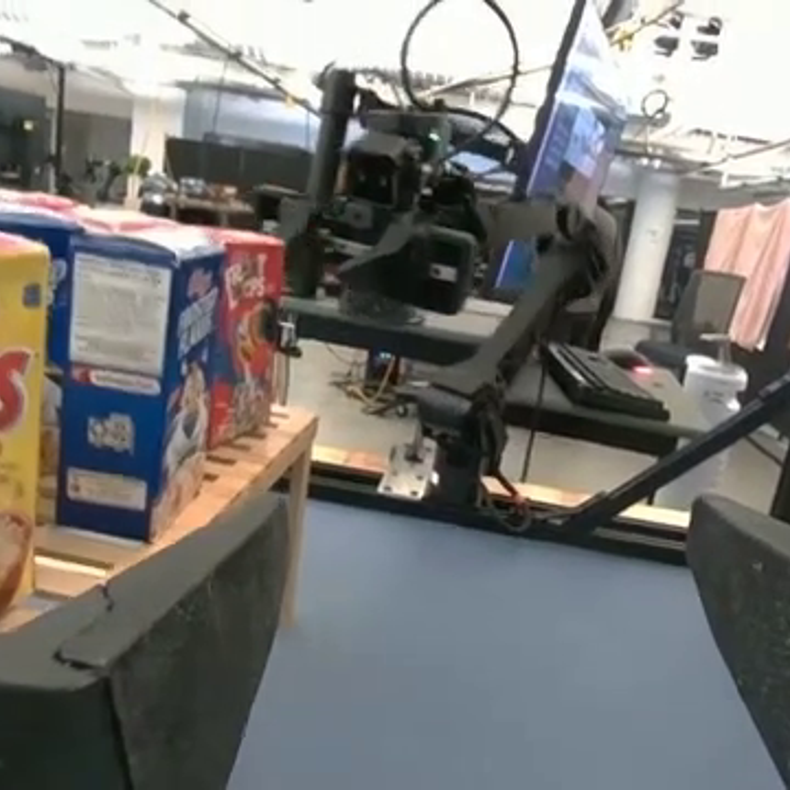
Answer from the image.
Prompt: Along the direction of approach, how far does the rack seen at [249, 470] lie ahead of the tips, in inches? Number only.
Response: 10.2

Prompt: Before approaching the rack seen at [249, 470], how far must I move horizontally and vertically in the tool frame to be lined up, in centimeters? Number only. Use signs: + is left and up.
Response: [+10.9, -11.4]

